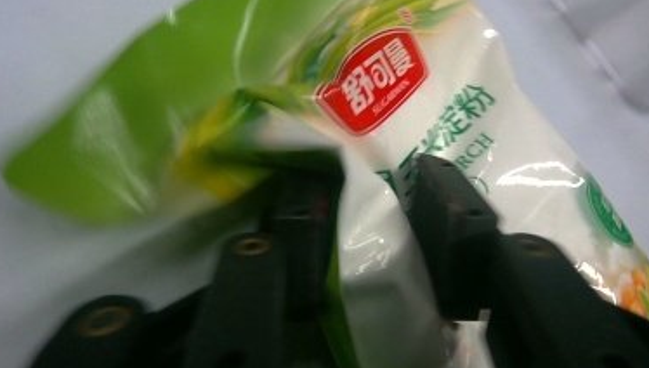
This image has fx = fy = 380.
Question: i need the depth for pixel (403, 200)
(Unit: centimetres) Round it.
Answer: It's 9 centimeters away.

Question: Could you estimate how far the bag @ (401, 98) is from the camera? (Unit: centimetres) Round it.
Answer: Estimated at 9 centimeters.

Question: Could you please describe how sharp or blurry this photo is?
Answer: The photo is rather soft, with noticeable blur on the left side and in the foreground.

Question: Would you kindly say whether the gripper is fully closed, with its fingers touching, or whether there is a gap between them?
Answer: There is a gap between the fingers.

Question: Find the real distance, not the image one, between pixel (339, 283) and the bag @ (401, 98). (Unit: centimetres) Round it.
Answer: Around 5 centimeters, point to point.

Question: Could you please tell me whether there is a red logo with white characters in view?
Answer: Yes, there is.

